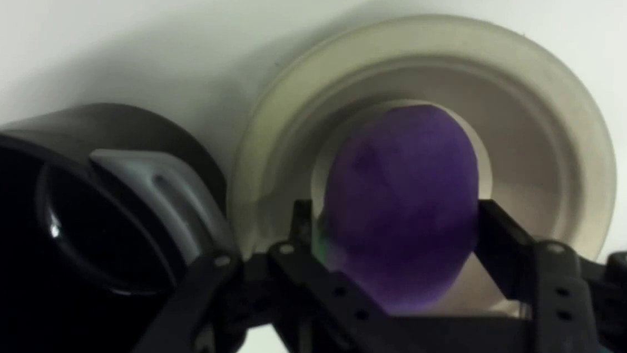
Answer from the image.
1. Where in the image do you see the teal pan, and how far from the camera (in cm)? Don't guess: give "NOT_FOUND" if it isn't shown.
NOT_FOUND
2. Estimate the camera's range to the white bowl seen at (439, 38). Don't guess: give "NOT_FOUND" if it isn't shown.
14.4 cm
